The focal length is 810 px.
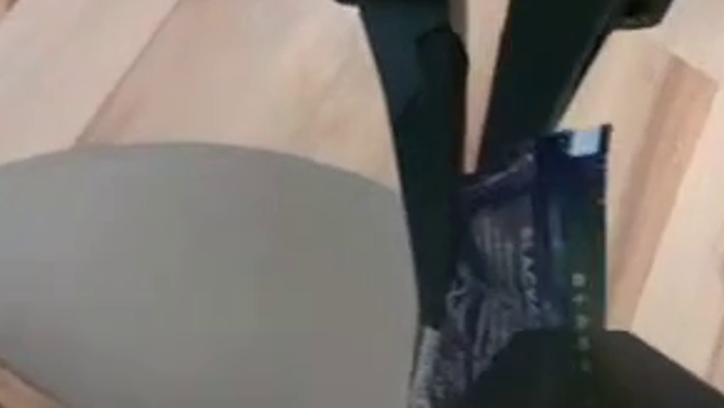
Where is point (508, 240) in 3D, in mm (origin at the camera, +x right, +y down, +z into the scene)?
(22, 5, 120)

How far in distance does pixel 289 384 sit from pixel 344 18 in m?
0.156

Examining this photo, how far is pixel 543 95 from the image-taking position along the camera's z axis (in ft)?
0.442

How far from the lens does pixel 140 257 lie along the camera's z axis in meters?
0.313

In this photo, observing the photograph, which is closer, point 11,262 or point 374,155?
point 11,262

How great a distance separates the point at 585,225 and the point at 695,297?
10.92 inches

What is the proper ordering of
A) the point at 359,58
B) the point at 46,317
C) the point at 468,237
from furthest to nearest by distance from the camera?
the point at 359,58, the point at 46,317, the point at 468,237

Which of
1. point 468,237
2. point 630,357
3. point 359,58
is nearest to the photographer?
point 630,357

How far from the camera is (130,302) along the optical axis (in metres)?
0.308

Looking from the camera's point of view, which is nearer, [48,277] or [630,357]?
[630,357]

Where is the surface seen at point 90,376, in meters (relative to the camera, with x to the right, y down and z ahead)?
(-0.092, 0.060, 0.298)

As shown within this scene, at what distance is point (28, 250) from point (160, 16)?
0.104 meters

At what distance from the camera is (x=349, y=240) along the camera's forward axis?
12.92 inches

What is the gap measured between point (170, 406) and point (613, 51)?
9.90 inches

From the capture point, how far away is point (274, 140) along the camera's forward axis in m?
0.336

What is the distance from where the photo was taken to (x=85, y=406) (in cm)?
29.5

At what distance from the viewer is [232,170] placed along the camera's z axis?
32.8 centimetres

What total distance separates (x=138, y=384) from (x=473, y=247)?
0.202 m

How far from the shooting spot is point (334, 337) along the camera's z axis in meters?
0.317

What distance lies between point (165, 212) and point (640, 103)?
0.718ft

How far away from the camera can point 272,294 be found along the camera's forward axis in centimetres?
31.7

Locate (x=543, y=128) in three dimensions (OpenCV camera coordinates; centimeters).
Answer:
(3.1, -1.3, 13.5)

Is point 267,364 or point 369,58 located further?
point 369,58
